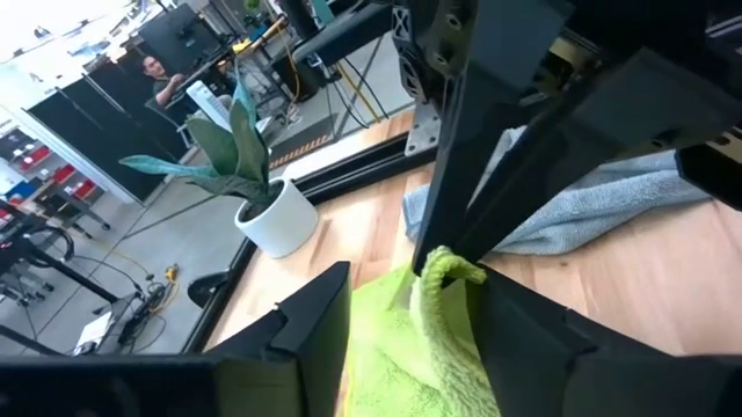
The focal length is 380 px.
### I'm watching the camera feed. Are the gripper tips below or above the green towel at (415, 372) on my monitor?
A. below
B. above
B

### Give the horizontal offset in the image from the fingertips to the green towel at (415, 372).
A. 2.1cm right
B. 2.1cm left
A

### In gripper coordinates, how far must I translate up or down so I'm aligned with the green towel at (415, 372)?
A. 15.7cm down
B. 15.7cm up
A

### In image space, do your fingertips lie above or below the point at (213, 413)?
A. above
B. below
A

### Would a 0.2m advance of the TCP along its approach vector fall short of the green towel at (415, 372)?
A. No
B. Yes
A

